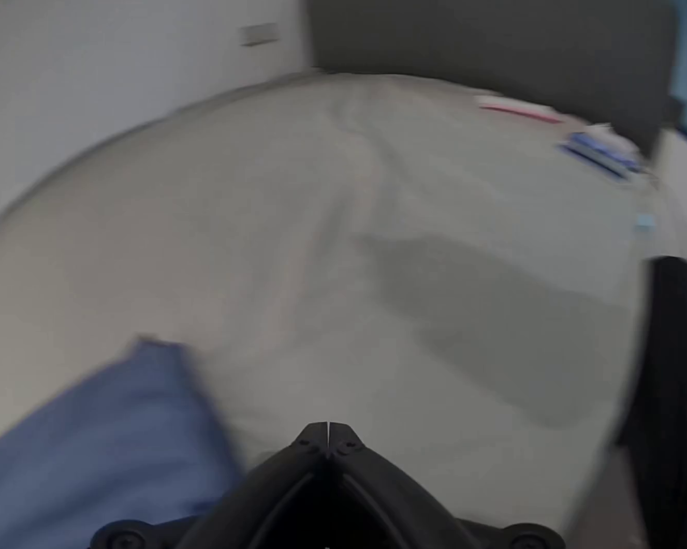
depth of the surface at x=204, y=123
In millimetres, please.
664 millimetres
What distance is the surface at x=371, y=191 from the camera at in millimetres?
314 millimetres
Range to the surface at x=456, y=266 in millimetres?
226 millimetres
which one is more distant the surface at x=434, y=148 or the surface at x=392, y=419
the surface at x=434, y=148
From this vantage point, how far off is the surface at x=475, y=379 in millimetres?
160 millimetres
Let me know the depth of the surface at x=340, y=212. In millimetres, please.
289 millimetres
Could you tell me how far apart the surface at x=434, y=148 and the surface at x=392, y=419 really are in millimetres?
382 millimetres
